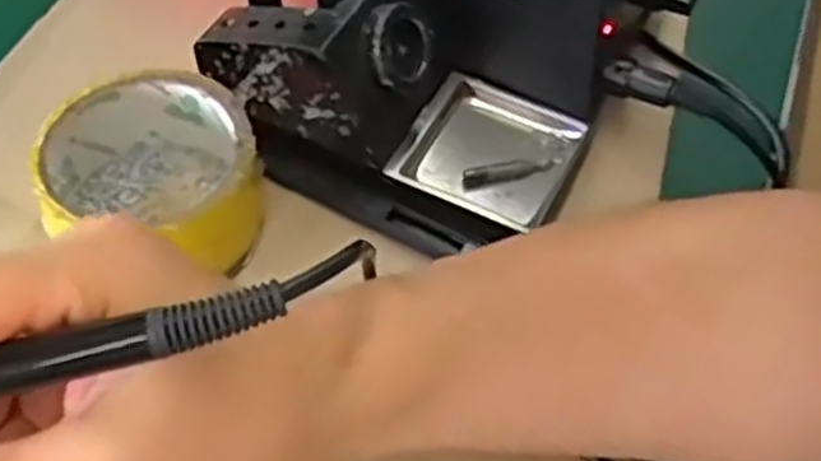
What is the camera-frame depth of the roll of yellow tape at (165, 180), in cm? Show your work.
Edges: (30, 168), (262, 168)
Real size across the line of sight ≈ 9.5 cm
Apparent size = 262 - 30 = 232 px
Focal length ≈ 980 px
Depth = focal length × real size / apparent size = 980 × 9.5 / 232 = 40.1 cm
